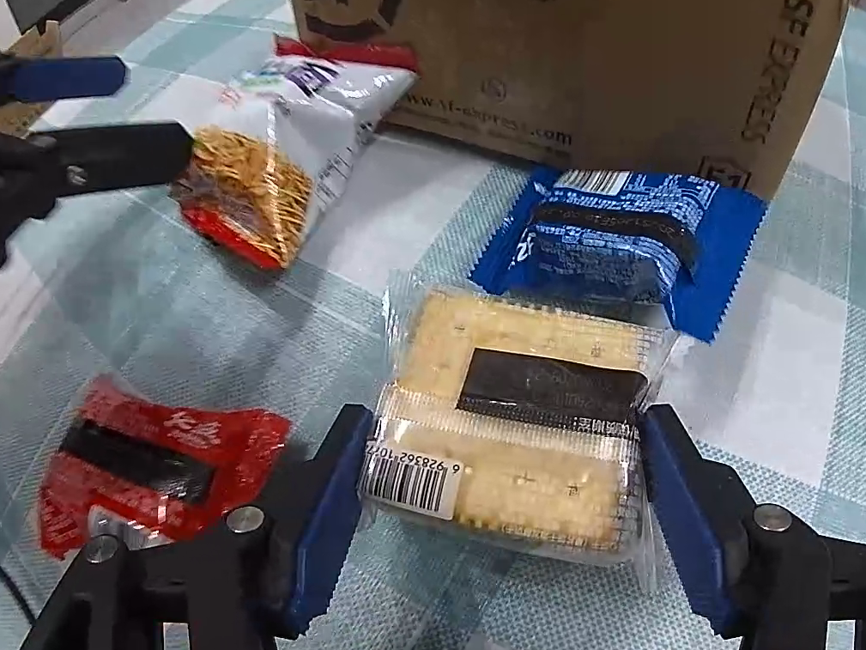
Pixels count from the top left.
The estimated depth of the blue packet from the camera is 14.6 cm.
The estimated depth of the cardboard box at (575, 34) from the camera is 14.9 cm.
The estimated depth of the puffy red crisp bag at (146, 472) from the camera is 11.4 cm.
